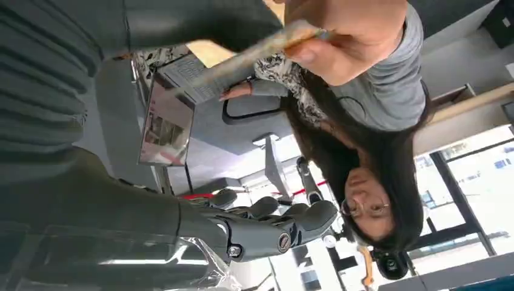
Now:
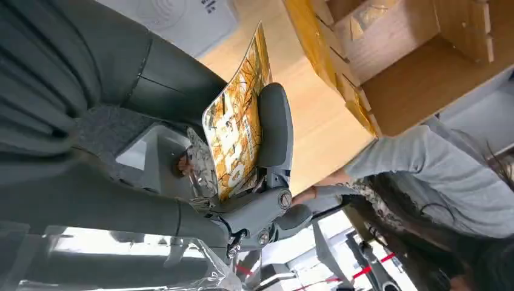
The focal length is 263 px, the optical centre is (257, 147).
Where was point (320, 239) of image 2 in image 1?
[270, 157]
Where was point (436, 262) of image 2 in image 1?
[340, 157]
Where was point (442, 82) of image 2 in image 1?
out of view
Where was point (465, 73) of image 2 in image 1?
out of view
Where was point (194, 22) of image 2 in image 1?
out of view
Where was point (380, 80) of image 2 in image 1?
out of view
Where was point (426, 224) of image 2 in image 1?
[336, 119]
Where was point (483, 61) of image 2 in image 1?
out of view
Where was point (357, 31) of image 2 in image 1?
out of view
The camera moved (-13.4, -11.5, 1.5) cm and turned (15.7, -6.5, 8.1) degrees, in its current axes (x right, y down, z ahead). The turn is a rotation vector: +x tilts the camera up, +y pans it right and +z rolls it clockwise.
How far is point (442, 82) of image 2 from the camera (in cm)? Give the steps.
Same point in image 1: out of view, so can't triangulate
Estimated depth ≈ 22.3 cm
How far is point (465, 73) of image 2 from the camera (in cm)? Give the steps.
Same point in image 1: out of view, so can't triangulate
Estimated depth ≈ 21.7 cm
